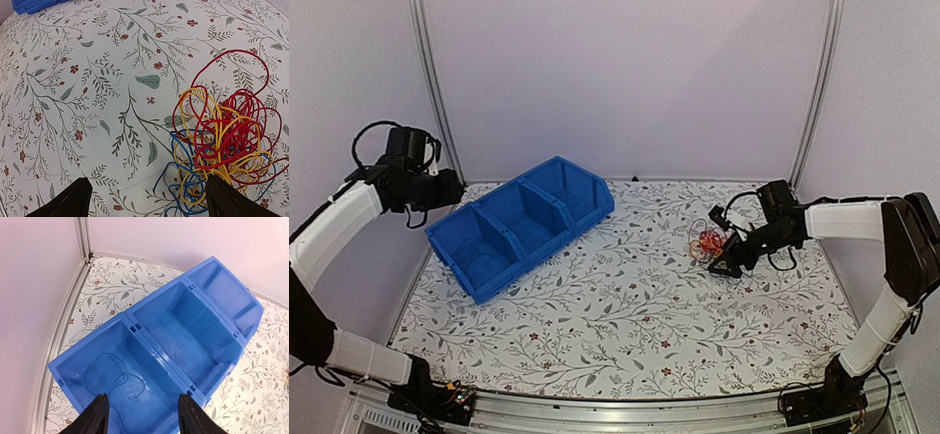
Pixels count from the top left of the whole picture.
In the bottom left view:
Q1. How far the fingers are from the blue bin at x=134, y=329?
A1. 6.4 in.

